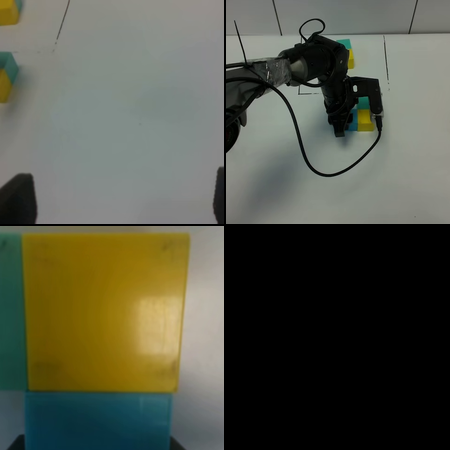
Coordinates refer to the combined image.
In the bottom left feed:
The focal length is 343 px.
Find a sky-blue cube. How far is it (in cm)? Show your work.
Pixel: (98, 446)
Edge pixels: (25, 444), (169, 444)
Size in pixels = 169 - 25 = 144 px
Physical size: about 3.9 cm
Distance = focal length * physical size / size in pixels = 343 * 3.9 / 144 = 9.3 cm
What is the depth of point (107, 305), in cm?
8.4
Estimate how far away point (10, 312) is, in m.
0.086
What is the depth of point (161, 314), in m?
0.084
